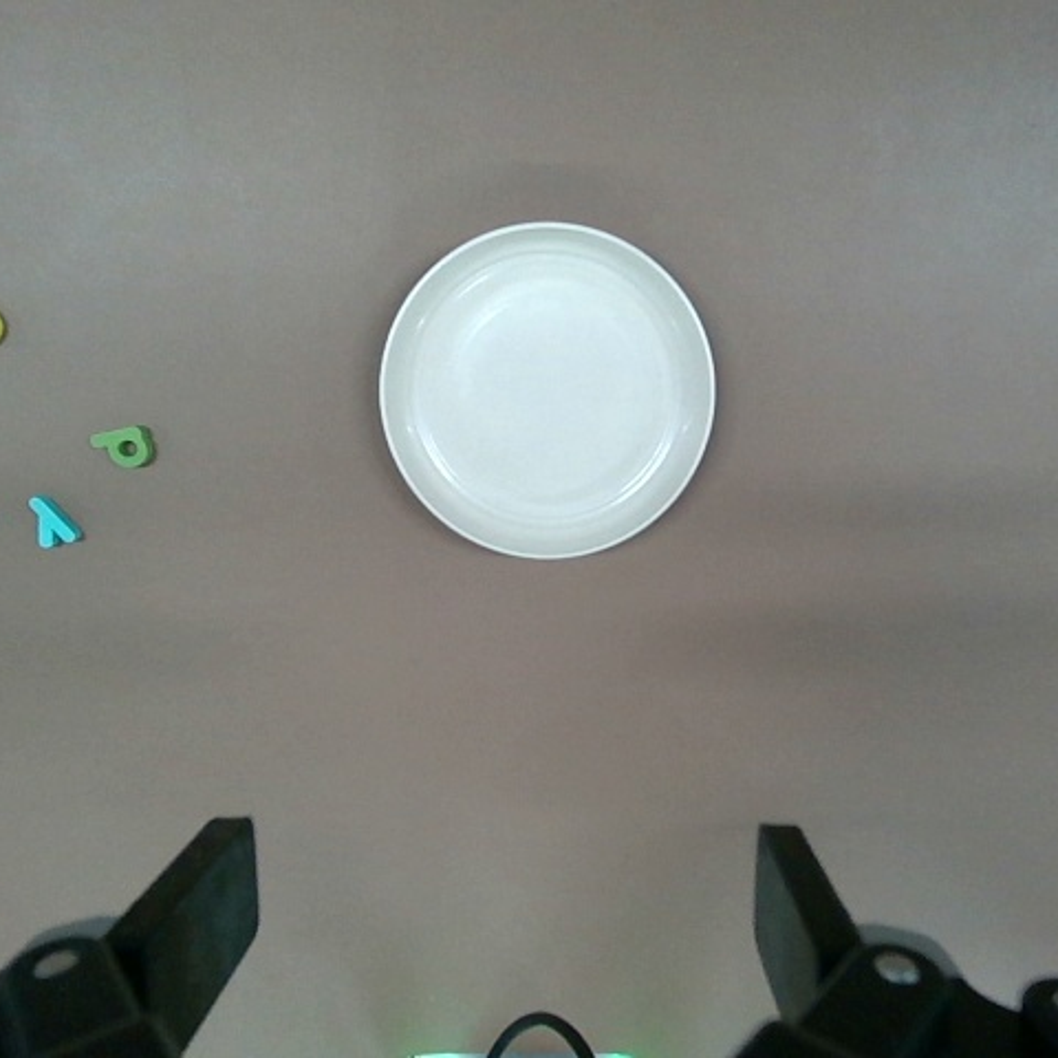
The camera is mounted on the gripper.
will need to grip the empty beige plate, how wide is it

around 19.8 centimeters

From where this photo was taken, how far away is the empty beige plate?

around 52.3 centimeters

